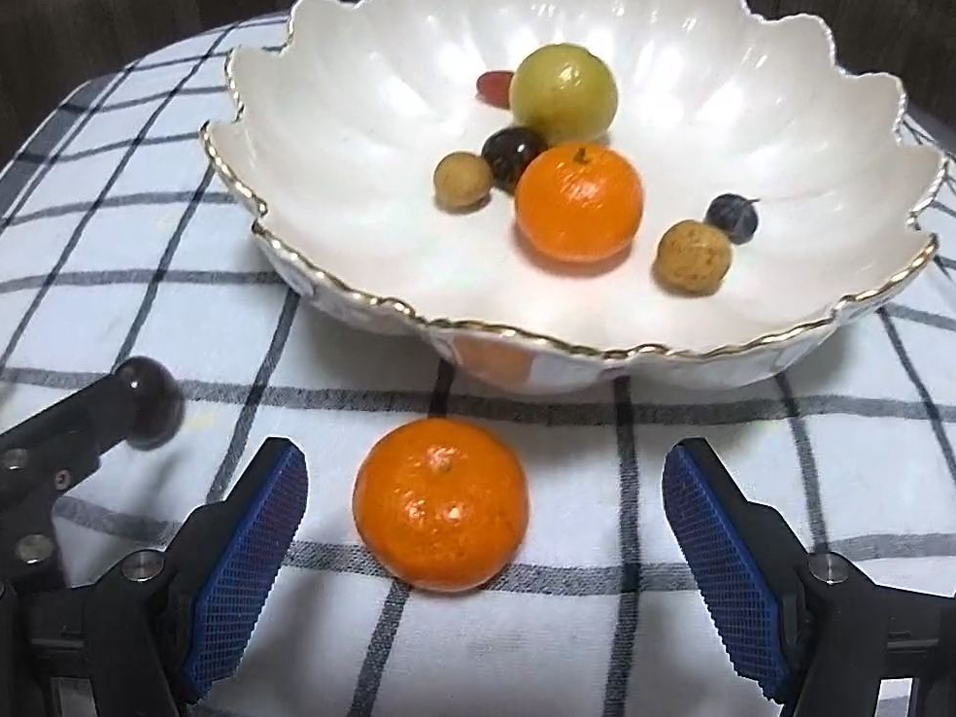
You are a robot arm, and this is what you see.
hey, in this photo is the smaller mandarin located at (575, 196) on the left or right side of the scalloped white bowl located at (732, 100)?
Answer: left
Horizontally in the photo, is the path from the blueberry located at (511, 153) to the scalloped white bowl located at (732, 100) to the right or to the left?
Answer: right
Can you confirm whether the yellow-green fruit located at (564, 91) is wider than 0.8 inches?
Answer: yes
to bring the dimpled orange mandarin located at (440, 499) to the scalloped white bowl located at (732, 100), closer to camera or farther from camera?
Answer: farther
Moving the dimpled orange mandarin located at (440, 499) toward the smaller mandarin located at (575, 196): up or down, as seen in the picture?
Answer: up
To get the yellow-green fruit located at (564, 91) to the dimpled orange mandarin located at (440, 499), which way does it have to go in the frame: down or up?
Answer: down
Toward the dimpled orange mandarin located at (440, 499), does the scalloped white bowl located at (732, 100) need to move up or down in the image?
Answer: down
